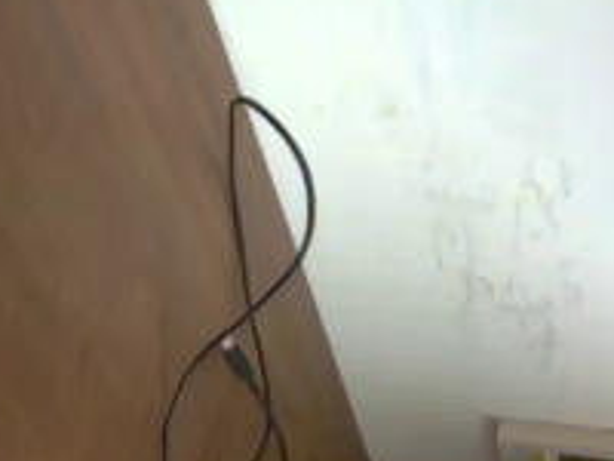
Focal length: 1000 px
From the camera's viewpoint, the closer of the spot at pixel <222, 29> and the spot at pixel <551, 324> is the spot at pixel <222, 29>.
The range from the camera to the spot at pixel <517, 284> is 82.5 cm.
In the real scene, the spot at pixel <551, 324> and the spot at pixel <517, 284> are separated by 5.8 cm, point to point.
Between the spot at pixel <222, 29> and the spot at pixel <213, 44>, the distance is 1.7 cm.
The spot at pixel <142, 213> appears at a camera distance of 56.0 cm.
